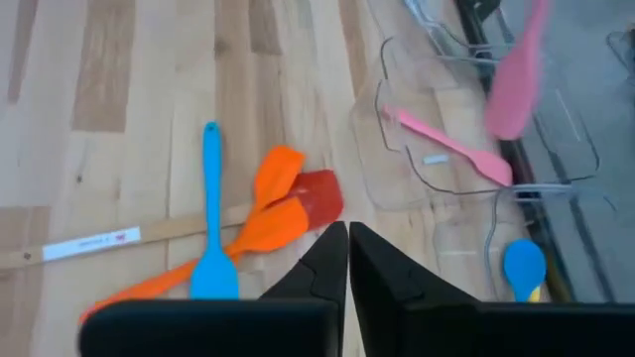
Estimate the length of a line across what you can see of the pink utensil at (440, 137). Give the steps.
True span ≈ 20.5 cm
Edge pixels: (385, 107), (511, 177)
Apparent span = √((511 − 385)² + (177 − 107)²) = 144 px
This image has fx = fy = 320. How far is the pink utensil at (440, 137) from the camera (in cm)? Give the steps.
Distance from the camera = focal length × true span / apparent span = 320 × 20.5 / 144 = 45.6 cm
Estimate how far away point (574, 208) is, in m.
0.43
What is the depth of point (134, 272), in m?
0.28
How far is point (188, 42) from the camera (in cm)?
37.7
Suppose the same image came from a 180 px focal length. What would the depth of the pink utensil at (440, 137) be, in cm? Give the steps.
Distance from the camera = focal length × true span / apparent span = 180 × 20.5 / 144 = 25.6 cm
